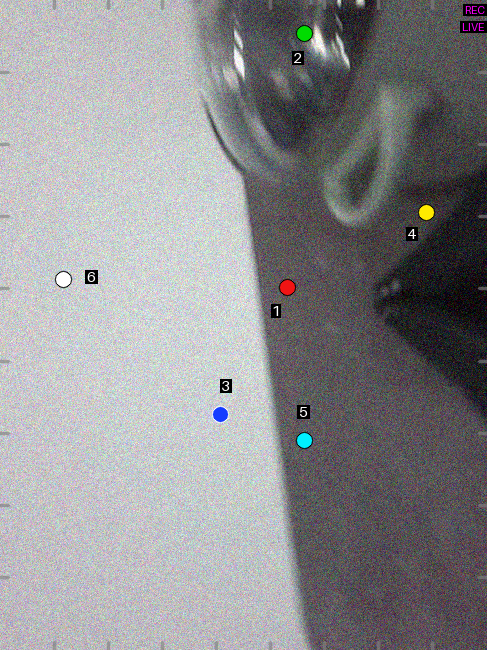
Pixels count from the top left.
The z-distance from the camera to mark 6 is 0.749 meters.
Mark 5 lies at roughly 0.725 meters from the camera.
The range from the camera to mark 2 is 0.394 meters.
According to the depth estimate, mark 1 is 0.722 meters from the camera.
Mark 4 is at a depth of 0.450 meters.
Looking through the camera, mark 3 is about 0.798 meters away.
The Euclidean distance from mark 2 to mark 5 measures 0.454 meters.
